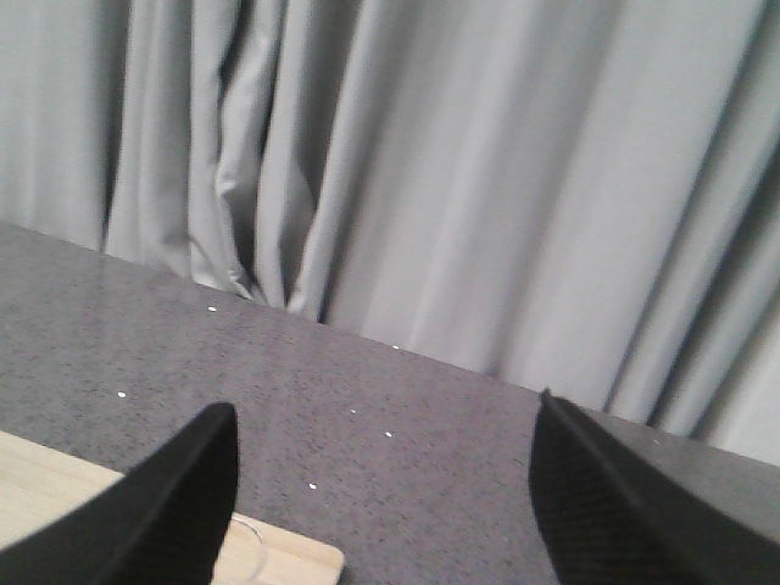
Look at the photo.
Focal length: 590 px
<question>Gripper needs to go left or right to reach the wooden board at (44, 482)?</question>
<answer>left</answer>
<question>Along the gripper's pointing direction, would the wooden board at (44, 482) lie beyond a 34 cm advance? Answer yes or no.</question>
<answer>no</answer>
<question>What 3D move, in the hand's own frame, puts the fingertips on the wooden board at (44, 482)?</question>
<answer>22.2 cm left, 18.7 cm down and 22.1 cm forward</answer>
